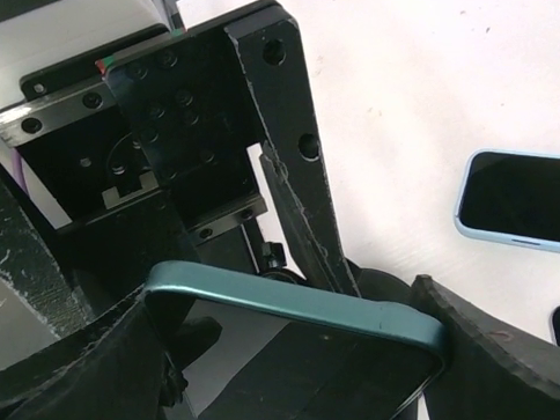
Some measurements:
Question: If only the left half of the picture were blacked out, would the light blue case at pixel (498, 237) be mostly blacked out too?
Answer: no

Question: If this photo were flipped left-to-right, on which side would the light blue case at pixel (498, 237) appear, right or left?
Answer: left

